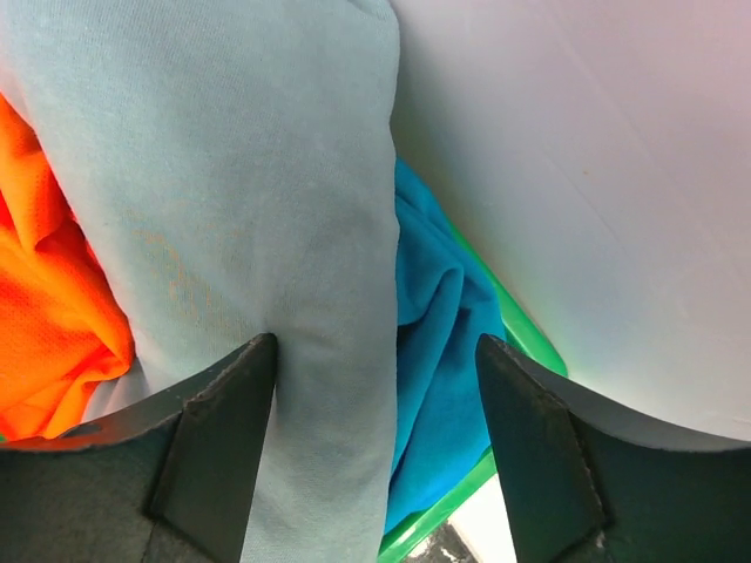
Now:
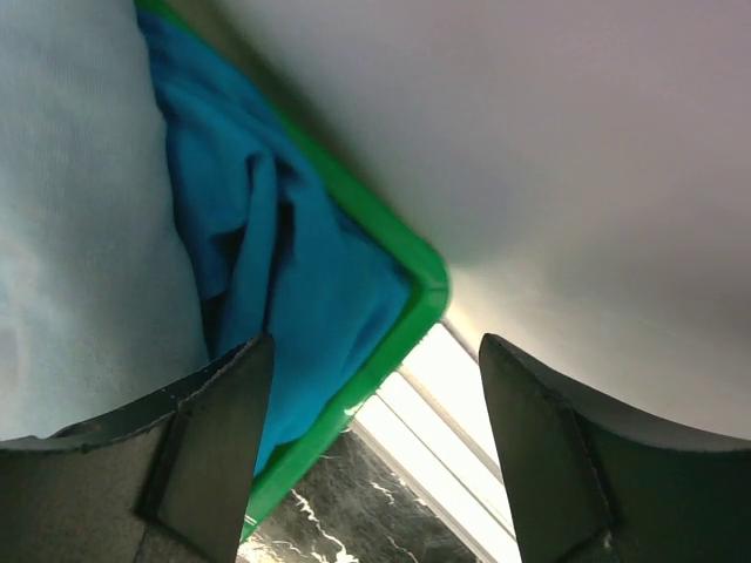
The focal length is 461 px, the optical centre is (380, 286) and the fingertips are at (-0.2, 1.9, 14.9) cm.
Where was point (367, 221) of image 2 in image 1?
[507, 320]
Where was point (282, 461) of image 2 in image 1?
[413, 524]
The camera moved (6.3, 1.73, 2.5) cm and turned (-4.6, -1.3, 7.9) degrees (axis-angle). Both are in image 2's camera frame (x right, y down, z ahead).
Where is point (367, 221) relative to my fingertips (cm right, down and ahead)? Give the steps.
In image 1: (507, 320)
Lens distortion: small
With the camera's turn undone = (507, 320) rotated by (4.6, 1.3, -7.9) degrees = (519, 265)
Parallax in x = 519 - 367 = 152 px
Pixels from centre = 519 - 380 = 139 px
Depth = (focal length × move right - pixels from centre × move ahead) / parallax = (461 × 6.3 - 139 × 2.5) / 152 = (2904.3 - 347.5) / 152 = 2556.8 / 152 = 16.8 cm
Right of the camera = (x - centre x) × depth / focal length = (367 - 380) × 16.8 / 461 = -0.5 cm
Down from the camera = (y - centre y) × depth / focal length = (221 - 286) × 16.8 / 461 = -2.4 cm
From the fingertips = (right, down, depth) - fingertips = (-0.5, -2.4, 16.8) - (-0.2, 1.9, 14.9) = (-0.3, -4.3, 1.9) cm
Between the fingers? no
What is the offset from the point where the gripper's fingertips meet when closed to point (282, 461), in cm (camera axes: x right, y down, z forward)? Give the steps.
In image 1: (413, 524)
Lens distortion: small
With the camera's turn undone = (413, 524) rotated by (4.6, 1.3, -7.9) degrees = (451, 472)
Parallax in x = 451 - 282 = 169 px
Pixels from centre = 451 - 380 = 71 px
Depth = (focal length × move right - pixels from centre × move ahead) / parallax = (461 × 6.3 - 71 × 2.5) / 169 = (2904.3 - 177.5) / 169 = 2726.8 / 169 = 16.1 cm
Right of the camera = (x - centre x) × depth / focal length = (282 - 380) × 16.1 / 461 = -3.4 cm
Down from the camera = (y - centre y) × depth / focal length = (461 - 286) × 16.1 / 461 = 6.1 cm
From the fingertips = (right, down, depth) - fingertips = (-3.4, 6.1, 16.1) - (-0.2, 1.9, 14.9) = (-3.2, 4.2, 1.2) cm
Between the fingers? no
